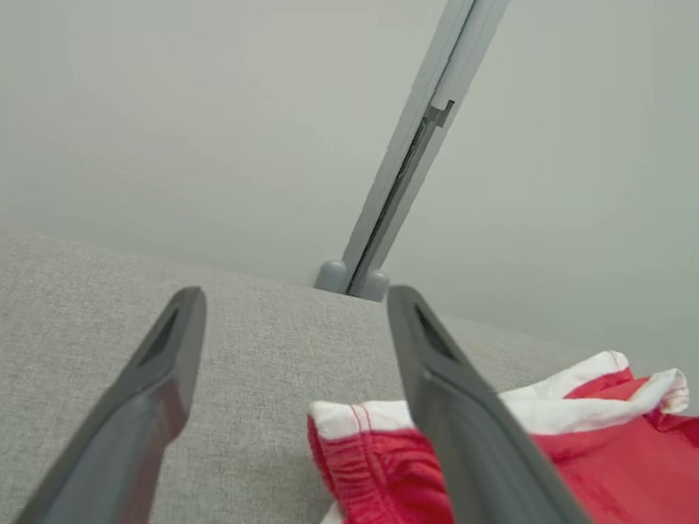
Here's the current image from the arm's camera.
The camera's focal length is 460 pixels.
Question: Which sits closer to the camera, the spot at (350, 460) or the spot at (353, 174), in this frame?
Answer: spot at (350, 460)

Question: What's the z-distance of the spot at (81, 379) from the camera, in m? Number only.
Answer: 0.199

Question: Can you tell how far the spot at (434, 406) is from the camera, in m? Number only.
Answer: 0.081

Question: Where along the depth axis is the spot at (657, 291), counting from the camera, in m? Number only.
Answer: 0.846

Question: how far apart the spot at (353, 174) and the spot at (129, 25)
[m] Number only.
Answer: 0.327

